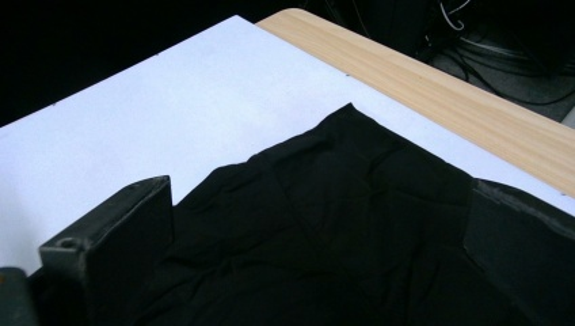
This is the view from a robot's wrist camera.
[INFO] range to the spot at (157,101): 12.1 inches
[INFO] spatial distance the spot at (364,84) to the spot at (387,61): 3.2 inches
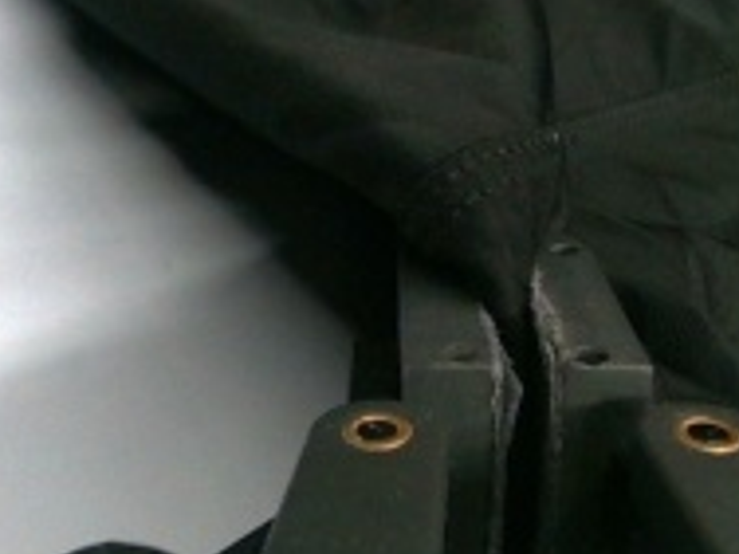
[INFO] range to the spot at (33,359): 4.7 inches
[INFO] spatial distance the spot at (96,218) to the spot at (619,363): 3.4 inches
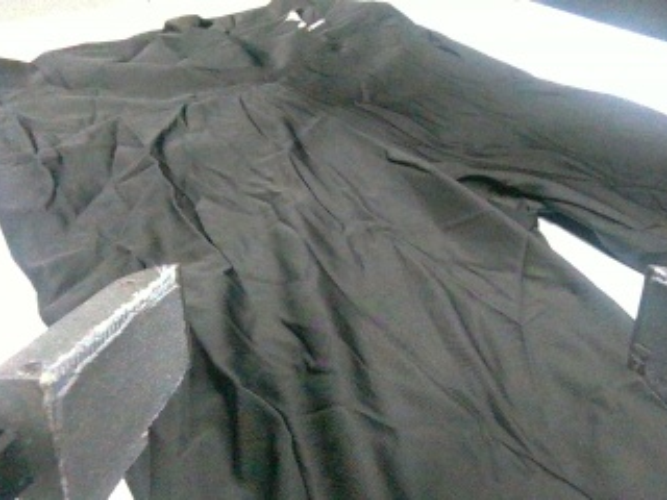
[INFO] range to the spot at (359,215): 8.7 inches
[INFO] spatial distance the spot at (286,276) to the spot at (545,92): 10.5 inches
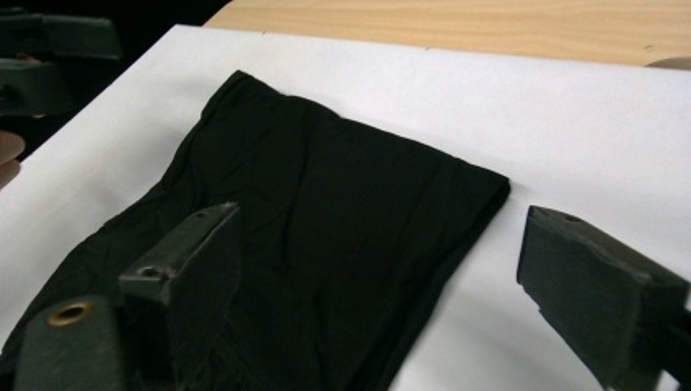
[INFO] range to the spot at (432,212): 6.5 inches
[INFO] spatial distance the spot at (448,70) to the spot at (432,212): 4.8 inches
